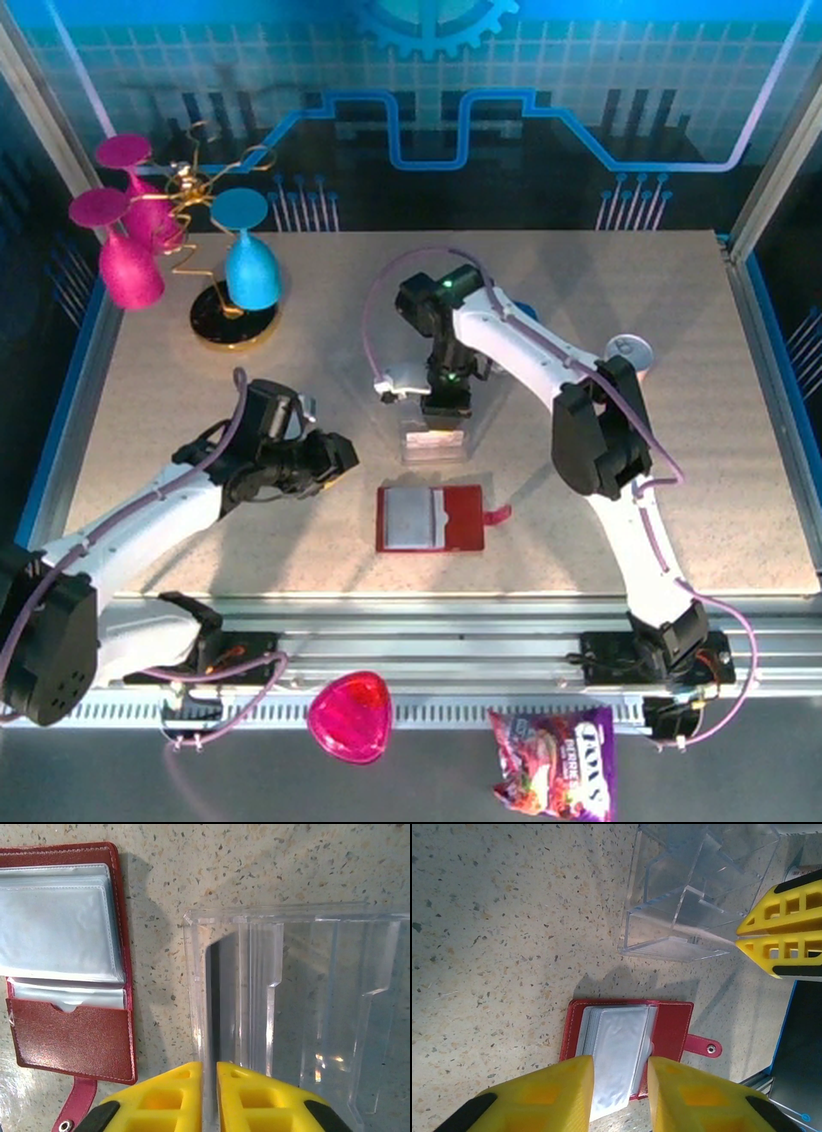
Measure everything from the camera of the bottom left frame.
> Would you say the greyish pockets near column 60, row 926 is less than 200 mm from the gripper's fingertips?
Yes.
